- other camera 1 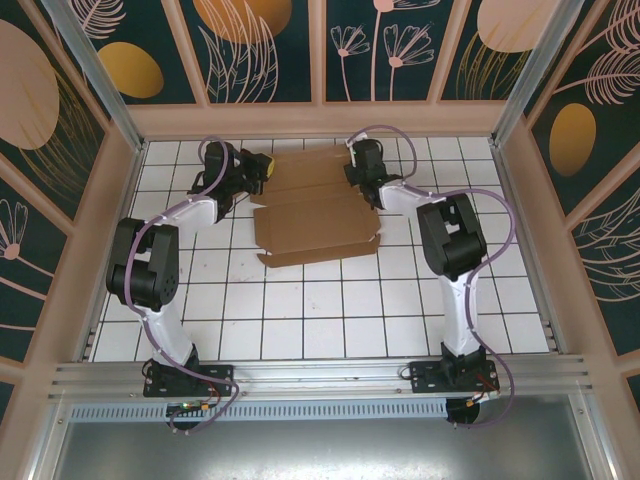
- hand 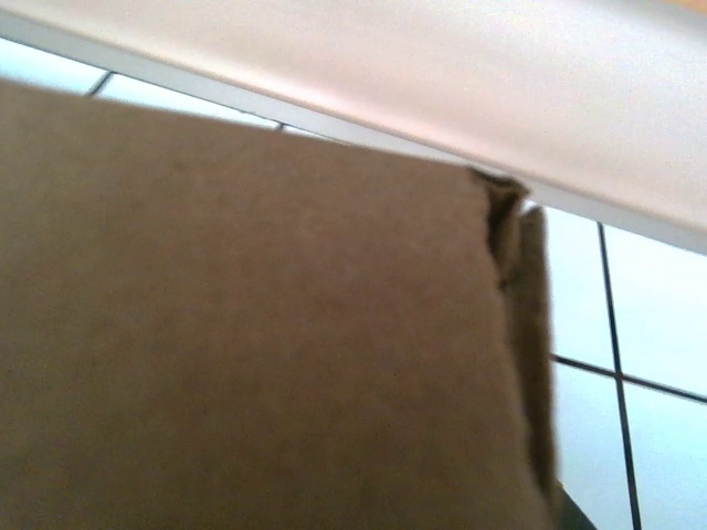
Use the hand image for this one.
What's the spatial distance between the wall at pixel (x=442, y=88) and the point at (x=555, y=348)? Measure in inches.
6.1 inches or so.
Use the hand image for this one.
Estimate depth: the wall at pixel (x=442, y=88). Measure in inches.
Somewhere near 9.9 inches.
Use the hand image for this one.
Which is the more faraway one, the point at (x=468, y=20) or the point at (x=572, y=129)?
The point at (x=572, y=129) lies farther out.
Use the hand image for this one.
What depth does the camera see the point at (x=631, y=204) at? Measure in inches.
Roughly 11.0 inches.
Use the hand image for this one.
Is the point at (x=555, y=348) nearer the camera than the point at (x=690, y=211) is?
Yes.
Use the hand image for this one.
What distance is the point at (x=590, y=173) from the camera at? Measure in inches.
It's 10.9 inches away.
